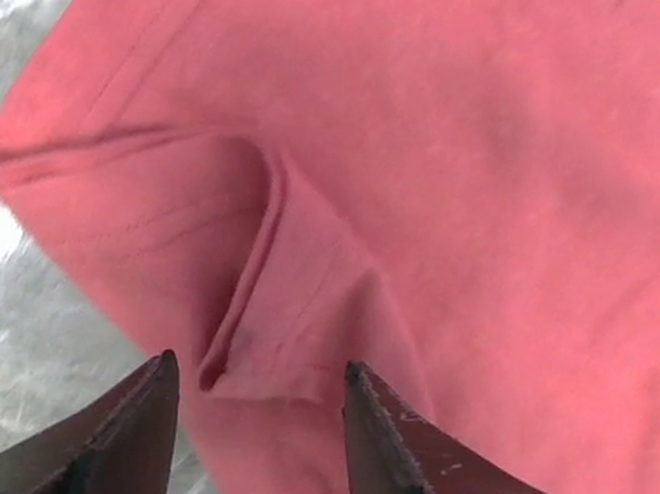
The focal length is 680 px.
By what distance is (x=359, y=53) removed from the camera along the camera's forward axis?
170mm

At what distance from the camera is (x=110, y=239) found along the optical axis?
0.546 feet

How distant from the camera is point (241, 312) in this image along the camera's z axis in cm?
17.6

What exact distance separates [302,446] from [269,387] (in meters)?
0.03

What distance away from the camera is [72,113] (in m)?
0.16

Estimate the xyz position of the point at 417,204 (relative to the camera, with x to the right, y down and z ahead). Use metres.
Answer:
(0.023, -0.011, 0.186)

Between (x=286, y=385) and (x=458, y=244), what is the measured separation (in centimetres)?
6.2

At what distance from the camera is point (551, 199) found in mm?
197

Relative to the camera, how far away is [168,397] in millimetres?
129

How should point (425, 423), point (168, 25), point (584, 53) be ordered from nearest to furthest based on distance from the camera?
1. point (425, 423)
2. point (168, 25)
3. point (584, 53)

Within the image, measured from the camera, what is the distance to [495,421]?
0.711 ft

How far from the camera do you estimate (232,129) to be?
167mm

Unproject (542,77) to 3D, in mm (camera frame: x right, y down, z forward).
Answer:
(55, -44, 185)

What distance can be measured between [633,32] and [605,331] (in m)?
0.09

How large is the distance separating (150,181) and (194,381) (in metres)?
0.06

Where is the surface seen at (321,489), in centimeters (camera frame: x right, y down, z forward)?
(-0.3, 7.4, 20.4)

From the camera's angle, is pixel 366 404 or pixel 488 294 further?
pixel 488 294

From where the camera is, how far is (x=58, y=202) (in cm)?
16.1

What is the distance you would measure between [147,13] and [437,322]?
0.11m

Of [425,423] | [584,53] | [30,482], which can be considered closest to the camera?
[30,482]

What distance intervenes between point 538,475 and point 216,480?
109 millimetres

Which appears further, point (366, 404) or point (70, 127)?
point (70, 127)
